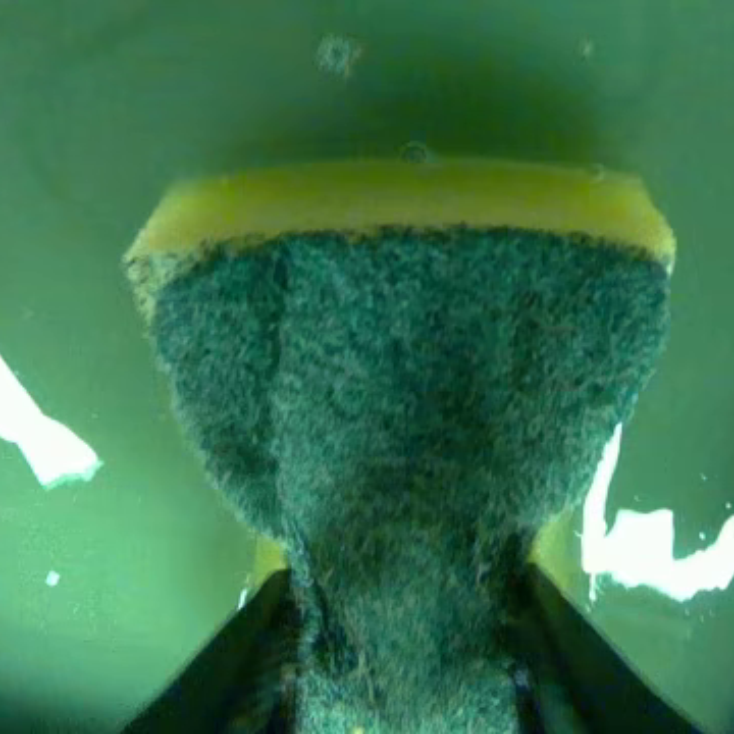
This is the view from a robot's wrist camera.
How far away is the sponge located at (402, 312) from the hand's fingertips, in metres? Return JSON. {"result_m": 0.051}
